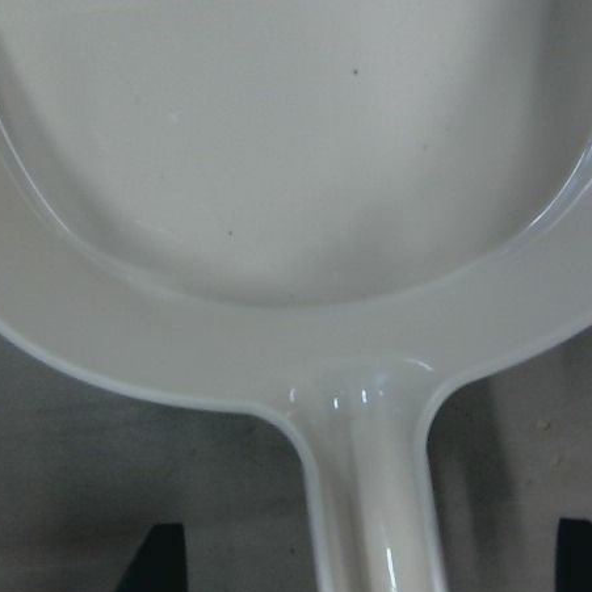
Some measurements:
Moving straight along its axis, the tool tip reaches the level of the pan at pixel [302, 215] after 5.1 centimeters.
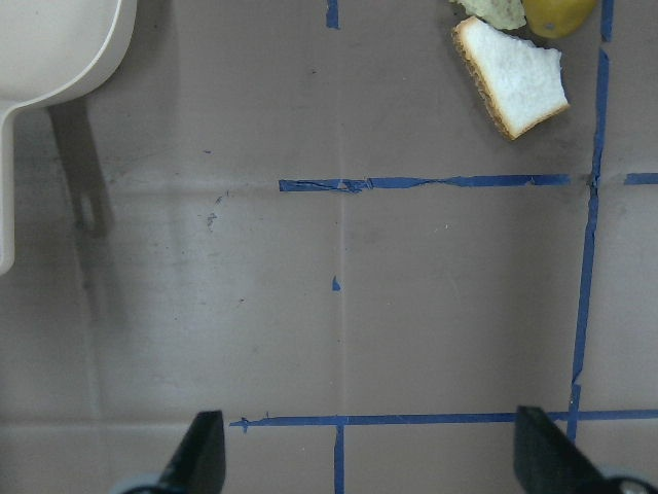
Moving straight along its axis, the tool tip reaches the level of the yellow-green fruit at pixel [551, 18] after 23.4 centimeters.
